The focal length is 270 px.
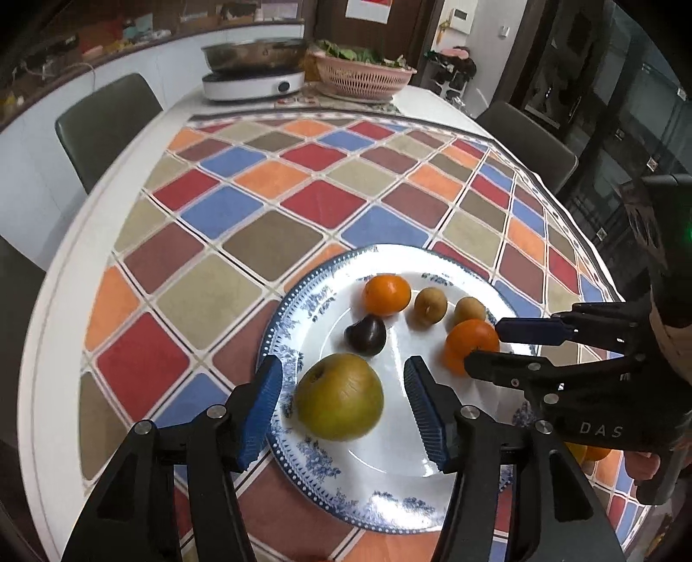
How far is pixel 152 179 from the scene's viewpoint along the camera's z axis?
0.261 metres

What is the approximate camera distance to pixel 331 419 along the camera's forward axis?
0.116m

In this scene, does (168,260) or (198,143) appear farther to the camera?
(198,143)

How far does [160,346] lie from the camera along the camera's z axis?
0.159 metres

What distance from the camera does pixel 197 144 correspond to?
1.044 feet

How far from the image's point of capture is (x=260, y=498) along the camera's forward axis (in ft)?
0.390

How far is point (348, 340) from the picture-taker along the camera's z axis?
0.168 metres

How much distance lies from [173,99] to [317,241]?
1.723 metres

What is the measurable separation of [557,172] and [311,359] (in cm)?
72.0

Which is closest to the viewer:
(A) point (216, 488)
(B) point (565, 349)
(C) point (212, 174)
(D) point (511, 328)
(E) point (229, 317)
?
(A) point (216, 488)

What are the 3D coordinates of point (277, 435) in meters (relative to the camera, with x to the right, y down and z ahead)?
(-0.037, 0.080, 0.132)

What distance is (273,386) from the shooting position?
0.107 metres

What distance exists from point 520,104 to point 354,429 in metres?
2.081

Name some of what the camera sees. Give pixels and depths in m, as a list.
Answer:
- blue-patterned plate [303,458]: 0.129 m
- green pear [340,402]: 0.117 m

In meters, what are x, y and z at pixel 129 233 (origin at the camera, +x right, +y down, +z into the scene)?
(-0.227, -0.065, 0.209)

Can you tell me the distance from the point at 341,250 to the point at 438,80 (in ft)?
6.811

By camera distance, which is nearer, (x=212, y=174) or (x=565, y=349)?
(x=565, y=349)

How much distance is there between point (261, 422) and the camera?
0.088 meters
